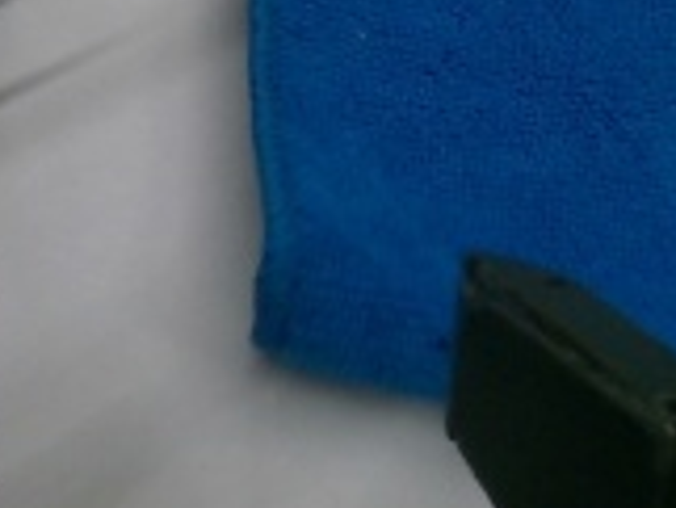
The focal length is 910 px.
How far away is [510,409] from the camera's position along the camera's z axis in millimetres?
95

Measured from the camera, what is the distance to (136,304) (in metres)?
0.157

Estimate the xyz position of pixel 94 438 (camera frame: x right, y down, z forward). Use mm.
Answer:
(-39, 30, 143)

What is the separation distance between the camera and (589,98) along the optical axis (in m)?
0.195

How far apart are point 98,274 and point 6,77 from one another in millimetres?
48

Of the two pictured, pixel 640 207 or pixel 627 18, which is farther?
pixel 627 18

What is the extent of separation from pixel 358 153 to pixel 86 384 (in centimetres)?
6.5

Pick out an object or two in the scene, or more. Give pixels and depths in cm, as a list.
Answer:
- folded blue cloth (619, 81): 20.0 cm

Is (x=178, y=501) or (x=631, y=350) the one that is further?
(x=178, y=501)

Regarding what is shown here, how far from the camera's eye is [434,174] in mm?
175

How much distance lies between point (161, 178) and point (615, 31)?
100mm

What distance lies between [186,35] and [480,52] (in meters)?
0.059

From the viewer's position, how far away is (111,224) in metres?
0.163

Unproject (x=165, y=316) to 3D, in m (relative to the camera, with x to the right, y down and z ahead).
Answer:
(-0.030, 0.011, 0.157)

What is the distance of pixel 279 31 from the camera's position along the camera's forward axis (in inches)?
7.13

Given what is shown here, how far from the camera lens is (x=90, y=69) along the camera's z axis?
18.0cm

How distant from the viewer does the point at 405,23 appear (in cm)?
19.1

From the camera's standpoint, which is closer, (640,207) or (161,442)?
(161,442)
